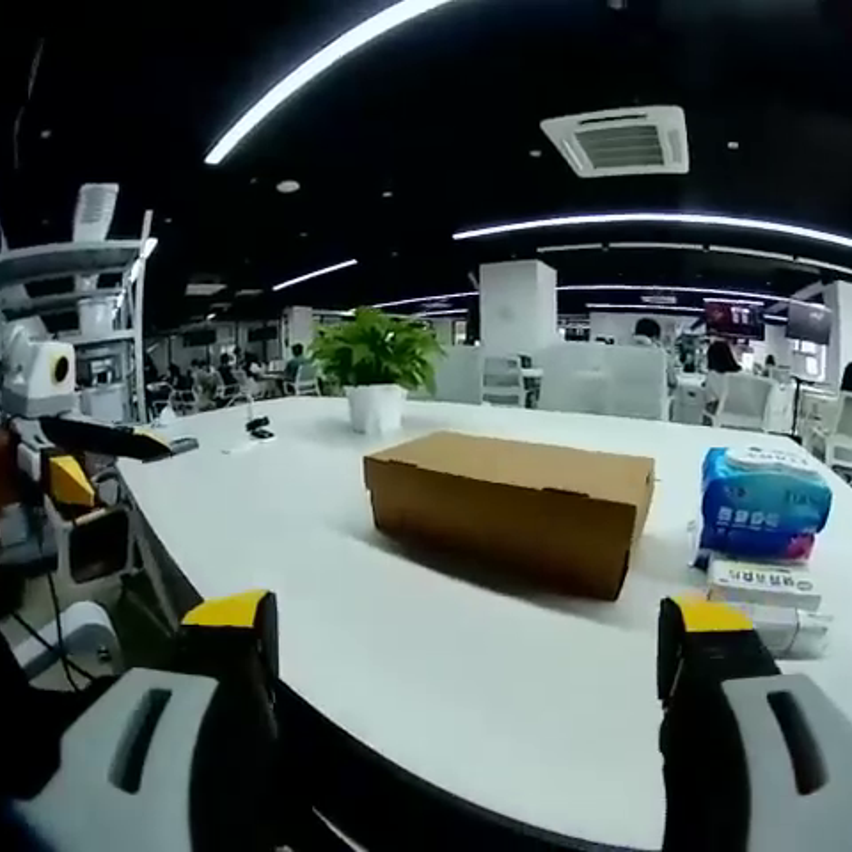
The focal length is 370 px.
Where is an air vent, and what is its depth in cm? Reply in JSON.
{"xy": [613, 142], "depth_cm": 185.5}
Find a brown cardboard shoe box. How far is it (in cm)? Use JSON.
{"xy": [554, 515], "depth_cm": 30.9}
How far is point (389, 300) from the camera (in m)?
5.261
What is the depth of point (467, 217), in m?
3.763
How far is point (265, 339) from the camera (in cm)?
519.9
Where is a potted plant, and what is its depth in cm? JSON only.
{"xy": [380, 355], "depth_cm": 90.9}
